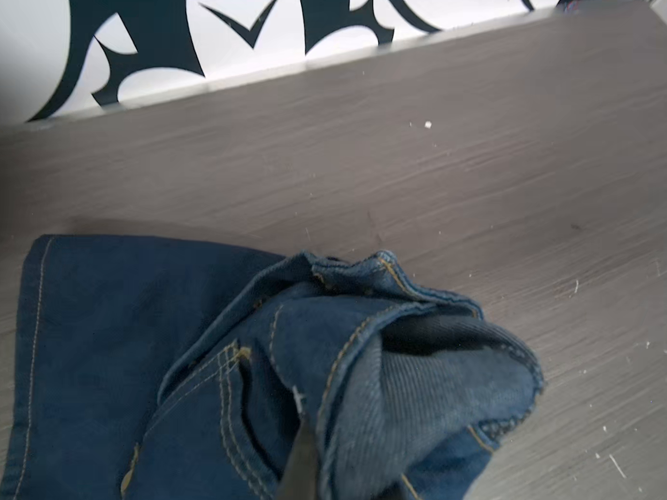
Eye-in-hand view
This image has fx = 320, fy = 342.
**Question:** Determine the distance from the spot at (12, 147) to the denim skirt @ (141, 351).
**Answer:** 25.3 centimeters

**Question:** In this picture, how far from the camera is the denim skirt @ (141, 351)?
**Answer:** 24.1 centimeters

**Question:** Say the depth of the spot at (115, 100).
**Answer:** 37.4 centimeters

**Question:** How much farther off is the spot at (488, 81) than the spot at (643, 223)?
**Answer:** 5.6 centimeters

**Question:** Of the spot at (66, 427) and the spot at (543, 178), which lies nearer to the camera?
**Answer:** The spot at (66, 427)

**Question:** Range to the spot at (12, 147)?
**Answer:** 32.0 centimeters

